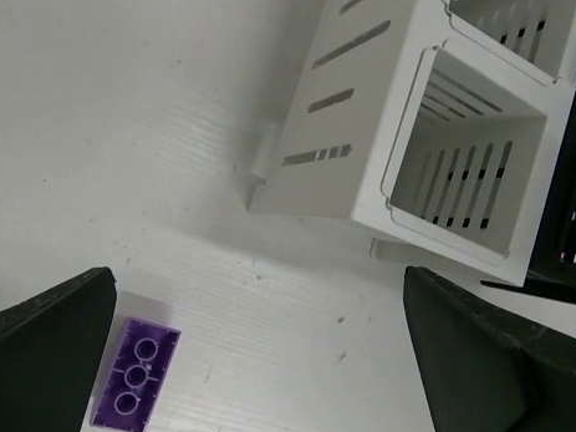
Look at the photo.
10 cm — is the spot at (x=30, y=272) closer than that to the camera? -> No
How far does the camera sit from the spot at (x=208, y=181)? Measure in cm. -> 30.9 cm, roughly.
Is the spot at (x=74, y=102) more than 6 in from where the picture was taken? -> Yes
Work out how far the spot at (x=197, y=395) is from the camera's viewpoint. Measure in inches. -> Looks like 12.2 in.
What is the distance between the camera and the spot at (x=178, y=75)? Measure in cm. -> Looks like 30.0 cm.
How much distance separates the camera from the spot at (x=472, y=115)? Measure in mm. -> Depth: 273 mm.
